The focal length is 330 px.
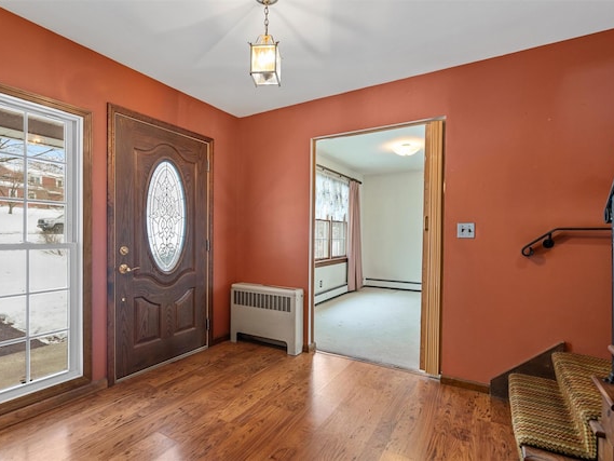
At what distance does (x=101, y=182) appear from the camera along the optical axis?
98.3 inches

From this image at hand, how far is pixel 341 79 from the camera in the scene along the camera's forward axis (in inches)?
115

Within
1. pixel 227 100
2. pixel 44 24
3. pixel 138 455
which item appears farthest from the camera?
pixel 227 100

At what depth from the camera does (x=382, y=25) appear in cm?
218

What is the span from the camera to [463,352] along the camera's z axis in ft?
8.73

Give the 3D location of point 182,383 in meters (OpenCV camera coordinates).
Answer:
(-1.02, 1.25, 2.64)

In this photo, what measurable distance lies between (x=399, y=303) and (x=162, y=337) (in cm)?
405

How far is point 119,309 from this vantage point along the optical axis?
264 centimetres

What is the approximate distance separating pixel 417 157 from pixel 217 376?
488 centimetres

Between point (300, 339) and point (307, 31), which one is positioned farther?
point (300, 339)

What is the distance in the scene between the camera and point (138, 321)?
2.79m

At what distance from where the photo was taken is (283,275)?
359 centimetres

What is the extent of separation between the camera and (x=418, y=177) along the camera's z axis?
23.2 ft

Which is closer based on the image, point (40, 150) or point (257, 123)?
point (40, 150)

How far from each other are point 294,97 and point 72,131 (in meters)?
1.96

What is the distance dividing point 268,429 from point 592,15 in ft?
10.7

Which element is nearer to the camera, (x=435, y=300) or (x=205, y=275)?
(x=435, y=300)

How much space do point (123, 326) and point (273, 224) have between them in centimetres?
175

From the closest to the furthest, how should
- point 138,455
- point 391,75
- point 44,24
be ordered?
point 138,455 → point 44,24 → point 391,75

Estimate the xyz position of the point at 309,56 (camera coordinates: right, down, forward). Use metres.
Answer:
(0.01, -1.35, 2.54)

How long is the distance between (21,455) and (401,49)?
3508 millimetres

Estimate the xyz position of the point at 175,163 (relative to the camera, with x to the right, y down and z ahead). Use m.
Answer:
(-1.26, -0.64, 3.08)

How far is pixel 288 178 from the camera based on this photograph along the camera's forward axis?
3552mm
